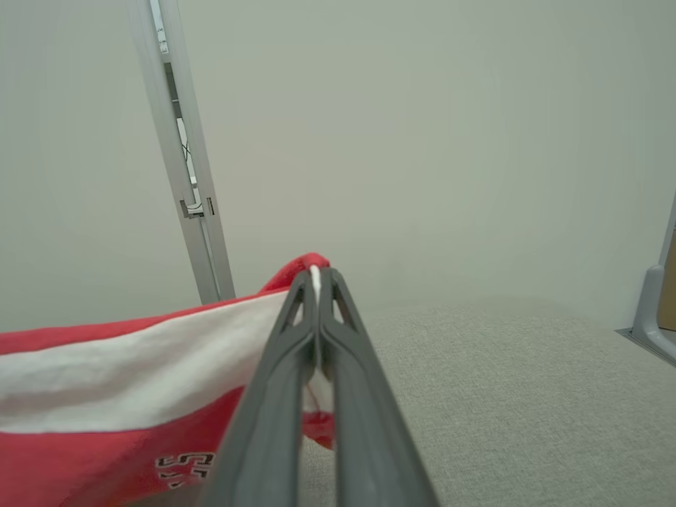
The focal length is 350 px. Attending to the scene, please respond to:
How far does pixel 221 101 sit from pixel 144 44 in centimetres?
15.8

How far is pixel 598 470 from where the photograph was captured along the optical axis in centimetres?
24.7

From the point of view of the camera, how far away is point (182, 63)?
0.582 m

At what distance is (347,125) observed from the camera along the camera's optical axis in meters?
0.655

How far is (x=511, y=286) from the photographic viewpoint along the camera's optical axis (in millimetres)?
812

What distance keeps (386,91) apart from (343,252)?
1.045 ft

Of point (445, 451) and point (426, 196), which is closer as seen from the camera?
point (445, 451)

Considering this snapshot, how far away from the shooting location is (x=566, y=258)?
80.7 cm

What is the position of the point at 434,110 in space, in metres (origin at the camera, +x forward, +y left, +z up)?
(0.667, -0.179, 0.269)

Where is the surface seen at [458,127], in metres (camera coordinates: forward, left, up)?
(0.684, -0.228, 0.241)

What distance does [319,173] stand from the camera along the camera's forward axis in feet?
2.218

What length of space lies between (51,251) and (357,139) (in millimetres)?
659

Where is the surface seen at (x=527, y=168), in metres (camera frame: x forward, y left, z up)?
(0.727, -0.377, 0.170)

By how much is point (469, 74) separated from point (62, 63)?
73.0cm

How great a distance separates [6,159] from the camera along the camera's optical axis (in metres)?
0.585

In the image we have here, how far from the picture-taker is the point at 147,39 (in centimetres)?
56.1

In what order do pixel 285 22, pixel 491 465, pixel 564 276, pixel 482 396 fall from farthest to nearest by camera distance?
pixel 564 276
pixel 285 22
pixel 482 396
pixel 491 465

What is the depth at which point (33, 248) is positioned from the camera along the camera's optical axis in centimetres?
64.4

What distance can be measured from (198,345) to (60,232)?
0.735 meters

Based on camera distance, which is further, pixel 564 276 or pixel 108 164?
pixel 564 276

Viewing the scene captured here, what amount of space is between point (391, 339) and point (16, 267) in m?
0.773

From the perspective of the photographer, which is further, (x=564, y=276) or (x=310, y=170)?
(x=564, y=276)

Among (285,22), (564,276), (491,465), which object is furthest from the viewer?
(564,276)
